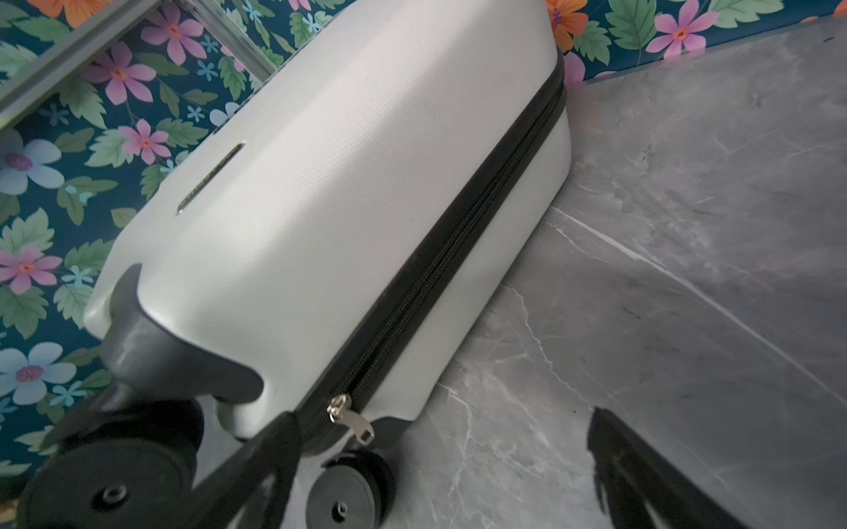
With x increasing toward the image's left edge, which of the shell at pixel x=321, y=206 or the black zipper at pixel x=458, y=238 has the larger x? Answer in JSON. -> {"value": "the shell"}
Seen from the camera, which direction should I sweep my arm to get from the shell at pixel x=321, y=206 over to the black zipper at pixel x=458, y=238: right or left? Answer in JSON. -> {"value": "right"}
